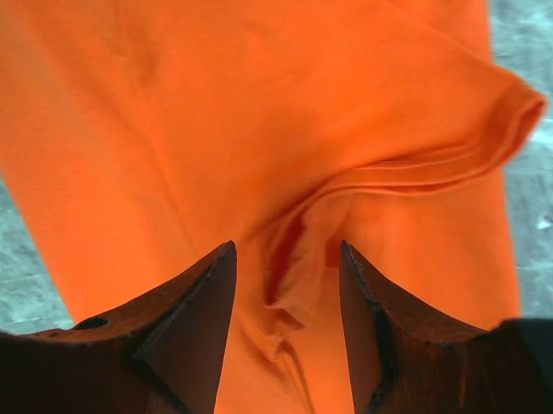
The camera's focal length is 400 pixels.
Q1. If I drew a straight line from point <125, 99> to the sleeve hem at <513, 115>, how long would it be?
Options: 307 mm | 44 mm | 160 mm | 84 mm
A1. 160 mm

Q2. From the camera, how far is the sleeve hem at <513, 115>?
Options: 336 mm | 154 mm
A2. 154 mm

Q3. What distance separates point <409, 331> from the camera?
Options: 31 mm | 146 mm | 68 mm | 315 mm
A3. 68 mm

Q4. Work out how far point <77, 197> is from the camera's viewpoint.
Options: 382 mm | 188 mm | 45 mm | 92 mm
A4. 188 mm

